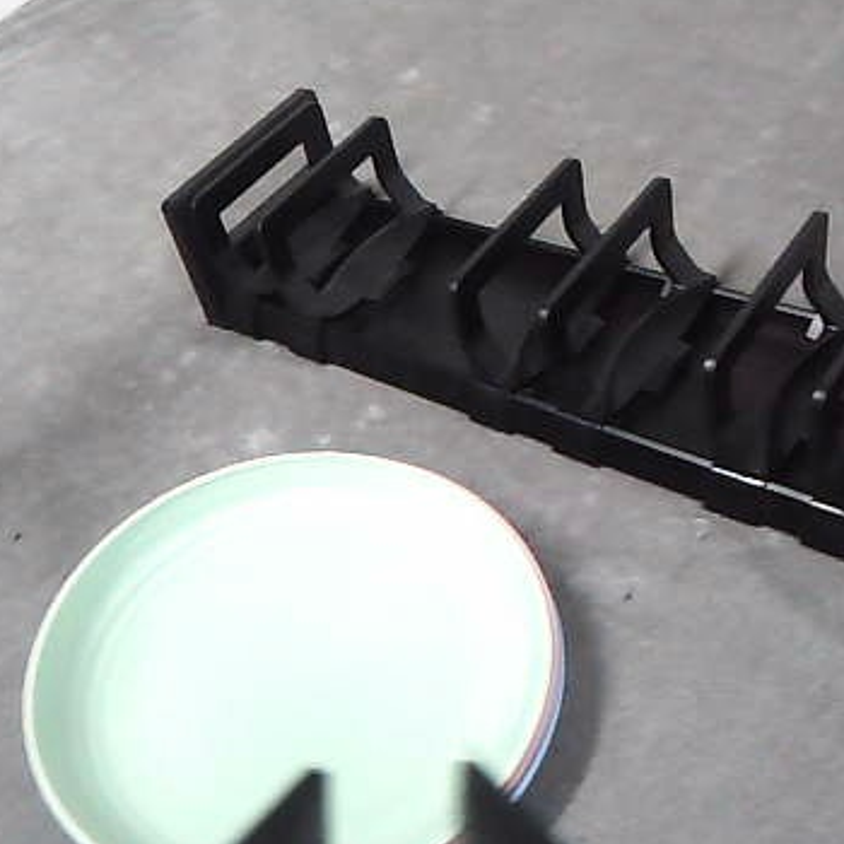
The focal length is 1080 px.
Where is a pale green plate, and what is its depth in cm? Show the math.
Location: (333, 611)
Edge pixels: (29, 662), (558, 700)
Span in the image = √((558 − 29)² + (700 − 662)²) = 530 px
Real span ≈ 20.7 cm
Distance = focal length × real span ÷ span in the image = 1080 × 20.7 ÷ 530 = 42.2 cm
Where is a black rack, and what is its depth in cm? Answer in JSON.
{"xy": [816, 423], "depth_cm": 40.2}
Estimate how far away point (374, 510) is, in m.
0.475
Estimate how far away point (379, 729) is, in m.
0.421
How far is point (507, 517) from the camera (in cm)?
48.7
